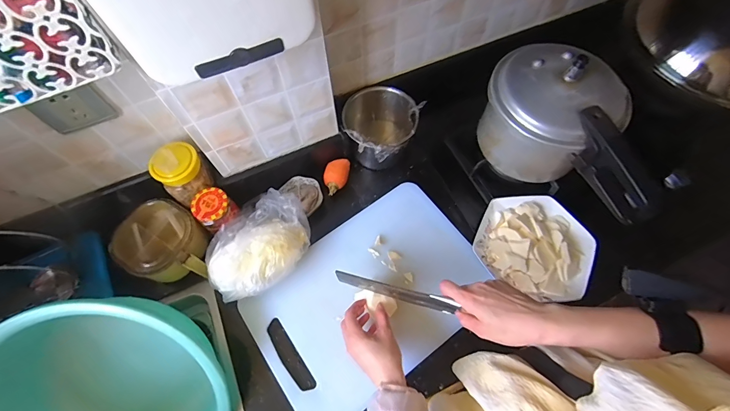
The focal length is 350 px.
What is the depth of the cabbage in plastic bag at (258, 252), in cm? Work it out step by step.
Edge pixels: (209, 282), (303, 208)
Real span ~ 22.6 cm
Span in the image = sqrt((303 - 209)**2 + (282 - 208)**2) = 120 px
Distance from the camera = focal length * real span / span in the image = 350 * 22.6 / 120 = 65.9 cm
